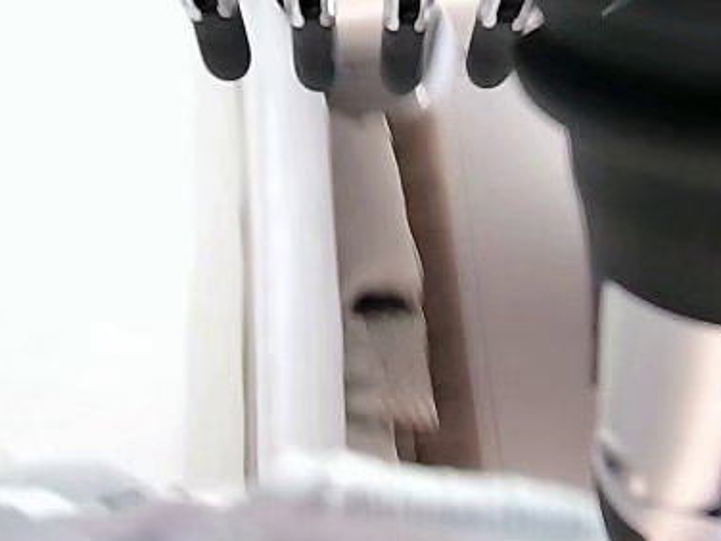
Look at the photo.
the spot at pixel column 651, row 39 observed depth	6.7 centimetres
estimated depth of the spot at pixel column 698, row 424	8.3 centimetres
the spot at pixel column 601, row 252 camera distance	8.6 centimetres
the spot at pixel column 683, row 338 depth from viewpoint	8.0 centimetres
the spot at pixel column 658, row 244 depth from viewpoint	7.5 centimetres
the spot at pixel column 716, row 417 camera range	8.1 centimetres
